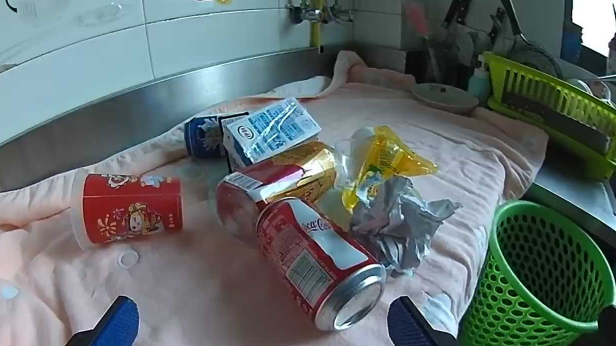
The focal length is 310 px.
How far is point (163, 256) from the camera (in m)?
0.302
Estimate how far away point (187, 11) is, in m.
0.473
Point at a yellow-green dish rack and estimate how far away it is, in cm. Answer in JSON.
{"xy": [508, 76], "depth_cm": 48.1}
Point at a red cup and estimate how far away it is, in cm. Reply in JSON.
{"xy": [110, 207], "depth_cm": 28.1}
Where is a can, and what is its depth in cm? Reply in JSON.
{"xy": [334, 280], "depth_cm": 19.3}
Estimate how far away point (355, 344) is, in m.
0.212
